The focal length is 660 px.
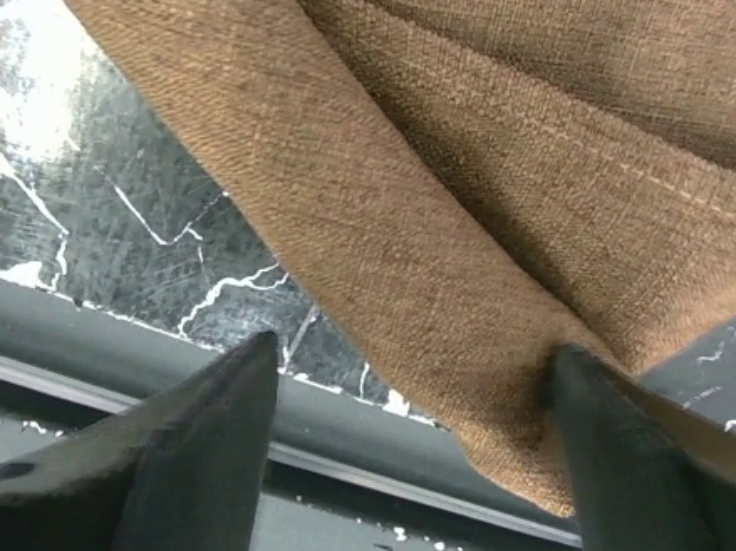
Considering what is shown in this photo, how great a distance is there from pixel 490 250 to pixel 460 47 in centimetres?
3.9

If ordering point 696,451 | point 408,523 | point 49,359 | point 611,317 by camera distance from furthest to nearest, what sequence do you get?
point 408,523 > point 49,359 > point 611,317 > point 696,451

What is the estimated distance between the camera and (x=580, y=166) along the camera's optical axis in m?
0.125

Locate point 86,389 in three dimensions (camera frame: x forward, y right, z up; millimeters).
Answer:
(192, -80, -32)

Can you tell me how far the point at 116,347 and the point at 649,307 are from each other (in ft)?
0.449

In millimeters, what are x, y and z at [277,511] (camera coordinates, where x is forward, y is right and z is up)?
(207, -28, -74)

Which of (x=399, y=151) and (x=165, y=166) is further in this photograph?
(x=165, y=166)

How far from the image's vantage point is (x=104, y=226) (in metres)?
0.159

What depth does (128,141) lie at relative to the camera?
148 mm

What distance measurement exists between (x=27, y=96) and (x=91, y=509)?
10.7cm

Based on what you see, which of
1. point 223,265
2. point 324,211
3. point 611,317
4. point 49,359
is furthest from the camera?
point 49,359

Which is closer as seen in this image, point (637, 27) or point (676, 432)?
point (676, 432)

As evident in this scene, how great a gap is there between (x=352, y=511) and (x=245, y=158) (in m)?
0.134

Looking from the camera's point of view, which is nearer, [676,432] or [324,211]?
[676,432]

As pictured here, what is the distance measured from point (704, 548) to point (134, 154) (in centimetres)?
13.3

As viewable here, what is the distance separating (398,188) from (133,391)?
113 millimetres

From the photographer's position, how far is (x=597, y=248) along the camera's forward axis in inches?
5.24

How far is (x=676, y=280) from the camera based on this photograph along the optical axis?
13.2 cm

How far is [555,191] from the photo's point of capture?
0.129 m

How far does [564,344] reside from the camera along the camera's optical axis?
0.453 feet

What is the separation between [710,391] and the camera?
0.184 m

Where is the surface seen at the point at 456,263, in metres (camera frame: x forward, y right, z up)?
(0.126, 0.017, 0.002)

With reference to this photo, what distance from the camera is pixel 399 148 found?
0.398ft
